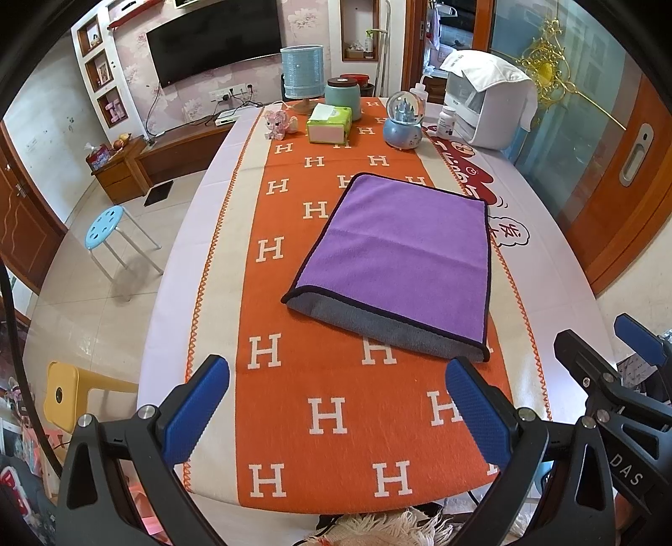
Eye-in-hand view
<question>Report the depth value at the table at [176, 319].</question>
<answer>The depth is 36 centimetres.</answer>
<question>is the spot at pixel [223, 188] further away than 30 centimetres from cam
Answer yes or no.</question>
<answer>yes</answer>
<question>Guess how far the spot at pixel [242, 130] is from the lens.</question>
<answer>Roughly 70 centimetres from the viewpoint.</answer>
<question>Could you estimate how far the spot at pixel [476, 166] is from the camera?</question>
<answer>Maybe 56 centimetres.</answer>
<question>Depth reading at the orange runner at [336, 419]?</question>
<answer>About 28 centimetres.</answer>
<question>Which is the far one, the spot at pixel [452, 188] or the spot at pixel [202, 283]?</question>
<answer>Farther: the spot at pixel [452, 188]</answer>
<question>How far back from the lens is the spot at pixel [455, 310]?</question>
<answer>I'd estimate 35 centimetres.</answer>
